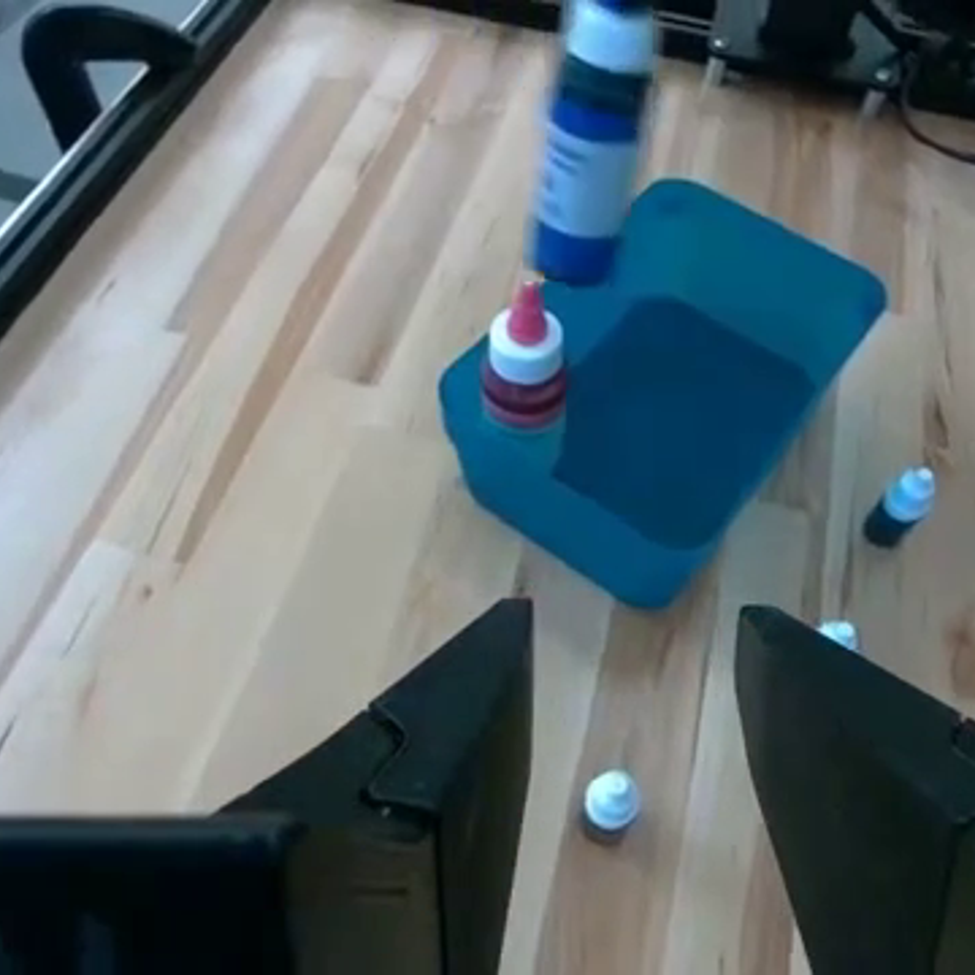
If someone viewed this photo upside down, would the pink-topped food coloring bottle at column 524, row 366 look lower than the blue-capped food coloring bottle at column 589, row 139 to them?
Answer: no
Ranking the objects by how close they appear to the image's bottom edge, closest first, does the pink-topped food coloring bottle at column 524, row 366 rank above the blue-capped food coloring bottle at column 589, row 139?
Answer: yes
